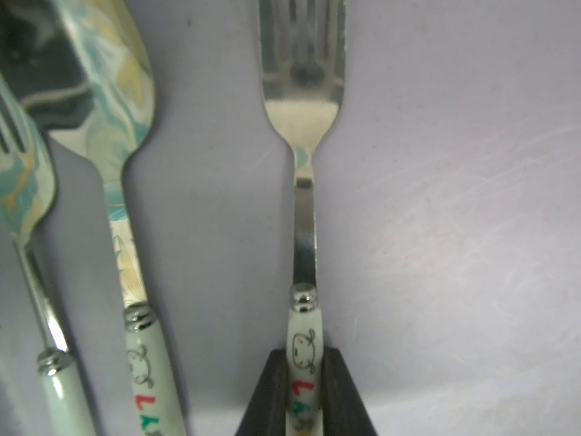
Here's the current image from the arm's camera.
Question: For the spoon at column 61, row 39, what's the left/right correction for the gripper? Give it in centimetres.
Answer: left by 5.3 cm

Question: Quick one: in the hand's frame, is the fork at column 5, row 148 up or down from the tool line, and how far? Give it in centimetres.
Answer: up by 6.7 cm

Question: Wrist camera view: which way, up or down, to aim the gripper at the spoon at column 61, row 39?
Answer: up

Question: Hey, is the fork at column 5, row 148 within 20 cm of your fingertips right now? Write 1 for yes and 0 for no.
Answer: 1

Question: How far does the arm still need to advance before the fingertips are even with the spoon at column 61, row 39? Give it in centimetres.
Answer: about 0.6 cm

